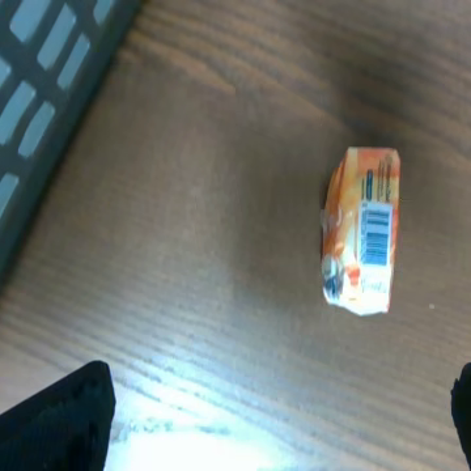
Distance from the claw tips to the package is estimated at 11.4 cm.
